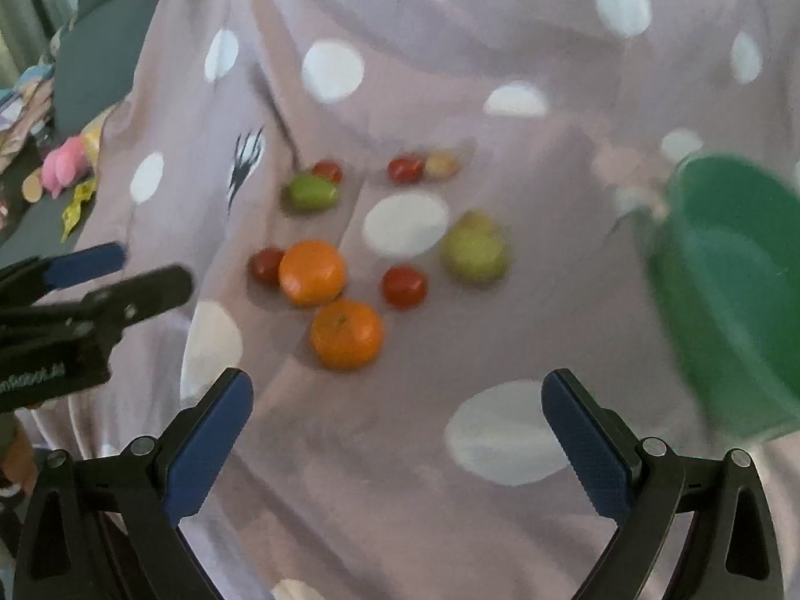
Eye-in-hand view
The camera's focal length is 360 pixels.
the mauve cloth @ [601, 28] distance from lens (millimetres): 261
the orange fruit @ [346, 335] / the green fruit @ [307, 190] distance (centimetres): 15.0
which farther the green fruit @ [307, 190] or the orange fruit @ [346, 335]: green fruit
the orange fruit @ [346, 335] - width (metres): 0.042
